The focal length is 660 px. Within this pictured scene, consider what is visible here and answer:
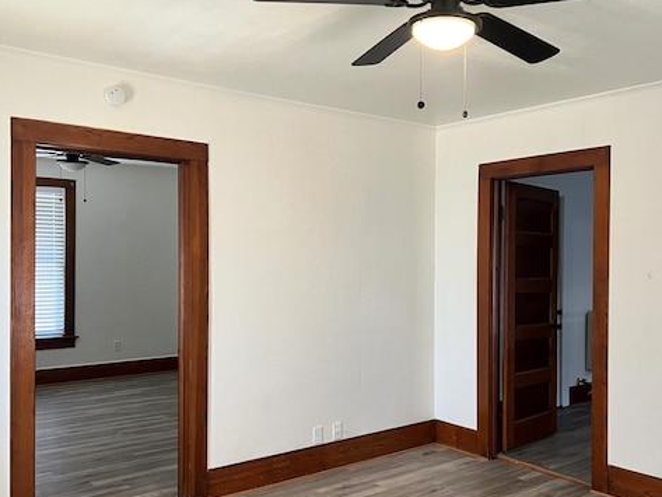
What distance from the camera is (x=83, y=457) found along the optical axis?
5006 millimetres

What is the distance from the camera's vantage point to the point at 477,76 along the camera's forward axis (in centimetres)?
374

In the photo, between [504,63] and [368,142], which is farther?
[368,142]

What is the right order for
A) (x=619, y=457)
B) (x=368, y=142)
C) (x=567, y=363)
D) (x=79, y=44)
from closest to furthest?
(x=79, y=44), (x=619, y=457), (x=368, y=142), (x=567, y=363)

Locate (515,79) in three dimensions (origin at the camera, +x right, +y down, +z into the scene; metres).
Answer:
(1.06, -0.97, 3.78)

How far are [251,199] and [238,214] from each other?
0.14 m

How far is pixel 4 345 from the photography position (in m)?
3.42

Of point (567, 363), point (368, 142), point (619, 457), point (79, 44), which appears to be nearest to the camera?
point (79, 44)

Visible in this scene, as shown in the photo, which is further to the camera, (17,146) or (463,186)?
(463,186)

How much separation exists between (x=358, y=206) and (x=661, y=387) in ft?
7.61

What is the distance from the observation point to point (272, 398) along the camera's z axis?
4.34 m

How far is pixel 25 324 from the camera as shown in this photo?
3478 mm

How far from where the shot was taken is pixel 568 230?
21.6 ft

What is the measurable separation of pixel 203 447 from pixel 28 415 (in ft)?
3.32

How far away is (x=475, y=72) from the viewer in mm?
3655

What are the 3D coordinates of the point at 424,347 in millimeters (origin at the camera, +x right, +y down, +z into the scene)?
(745, 789, 5198)

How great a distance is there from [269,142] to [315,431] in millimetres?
1980

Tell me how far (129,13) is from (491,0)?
1.58 metres

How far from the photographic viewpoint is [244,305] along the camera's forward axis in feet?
13.9

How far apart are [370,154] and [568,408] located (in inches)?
135

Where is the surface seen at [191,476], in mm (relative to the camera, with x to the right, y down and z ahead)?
(-832, 1362, 3970)

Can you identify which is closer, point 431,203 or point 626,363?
point 626,363

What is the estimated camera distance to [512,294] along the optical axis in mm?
4903
